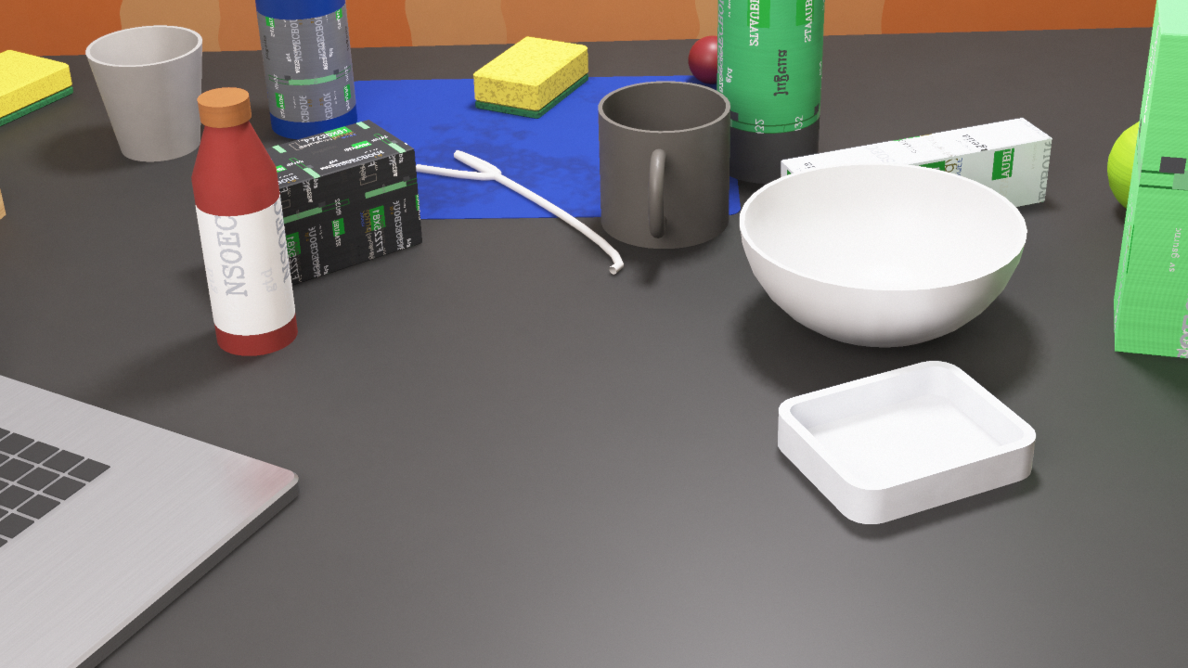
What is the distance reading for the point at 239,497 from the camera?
3.030 feet

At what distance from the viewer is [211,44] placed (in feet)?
6.066

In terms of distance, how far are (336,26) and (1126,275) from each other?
2.065 ft

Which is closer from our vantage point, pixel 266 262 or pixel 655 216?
pixel 266 262

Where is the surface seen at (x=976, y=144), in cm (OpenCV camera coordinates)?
(26.5, -13.2, 119.9)

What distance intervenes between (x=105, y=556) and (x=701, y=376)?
0.362 metres

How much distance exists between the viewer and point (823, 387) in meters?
1.026

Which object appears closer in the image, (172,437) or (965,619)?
(965,619)

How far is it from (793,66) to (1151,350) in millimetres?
332

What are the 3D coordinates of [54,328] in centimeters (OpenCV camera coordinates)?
(-34.7, -0.3, 111.1)

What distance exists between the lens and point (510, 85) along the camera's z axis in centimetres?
137.8

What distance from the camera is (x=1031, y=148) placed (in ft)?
3.950

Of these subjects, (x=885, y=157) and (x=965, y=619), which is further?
(x=885, y=157)

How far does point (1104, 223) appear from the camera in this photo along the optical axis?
1.200 metres

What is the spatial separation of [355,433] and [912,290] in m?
0.331

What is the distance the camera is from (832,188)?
1140 millimetres

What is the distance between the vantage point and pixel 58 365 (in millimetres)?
1072
